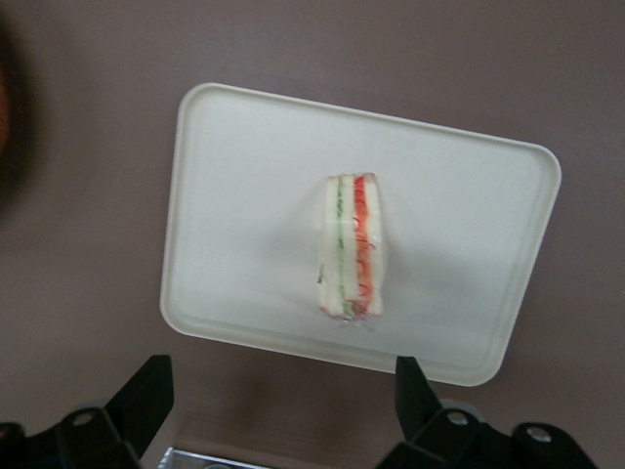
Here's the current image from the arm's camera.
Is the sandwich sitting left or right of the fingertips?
right
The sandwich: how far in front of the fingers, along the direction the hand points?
~17.8 cm
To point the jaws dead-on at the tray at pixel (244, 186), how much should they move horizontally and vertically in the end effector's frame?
5.9 cm to the left, then 6.8 cm up
